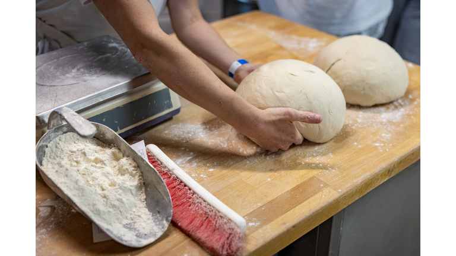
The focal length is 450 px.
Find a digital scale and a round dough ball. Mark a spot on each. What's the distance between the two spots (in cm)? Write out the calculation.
Digital scale: pixel (101, 87), depth ≈ 93.2 cm
Round dough ball: pixel (297, 95), depth ≈ 98.1 cm
Difference in the image plane ≈ 41.0 cm
Depth difference = 98.1 − 93.2 = 4.9 cm
Total distance = √(difference in the image plane² + depth difference²) = √(41.0² + 4.9²) = 41.3 cm
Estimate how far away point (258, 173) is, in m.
0.936
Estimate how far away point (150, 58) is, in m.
0.909
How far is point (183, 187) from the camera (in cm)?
84.6
